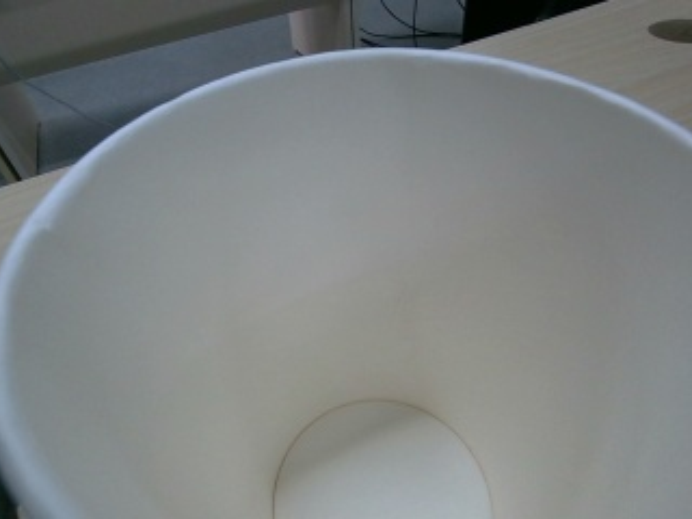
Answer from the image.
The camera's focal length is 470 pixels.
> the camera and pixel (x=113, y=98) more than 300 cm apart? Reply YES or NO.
NO.
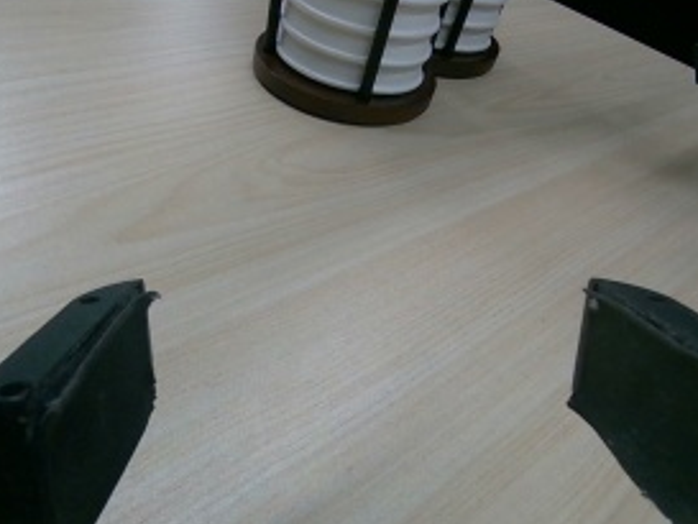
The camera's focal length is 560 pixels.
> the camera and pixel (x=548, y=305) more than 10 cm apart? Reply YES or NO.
YES.
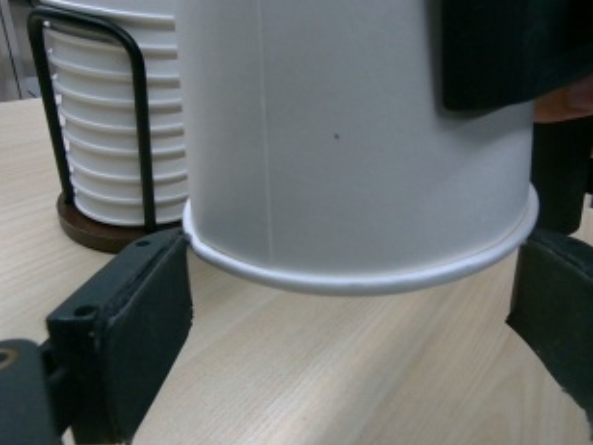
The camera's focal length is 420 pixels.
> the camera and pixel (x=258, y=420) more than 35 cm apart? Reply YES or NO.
NO.
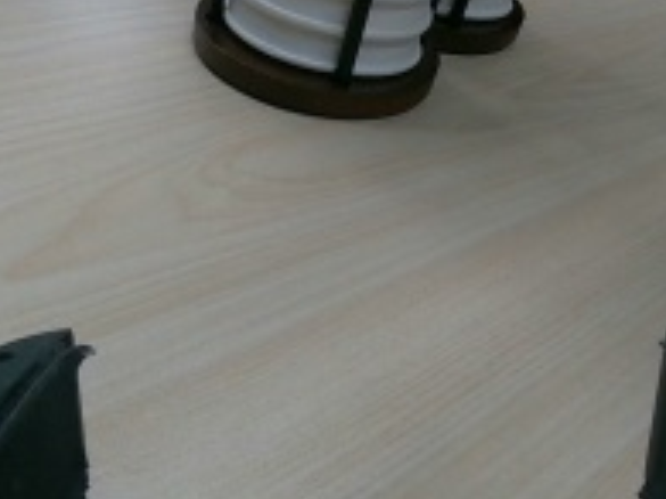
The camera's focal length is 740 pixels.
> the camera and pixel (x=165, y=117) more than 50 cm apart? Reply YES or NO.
NO.
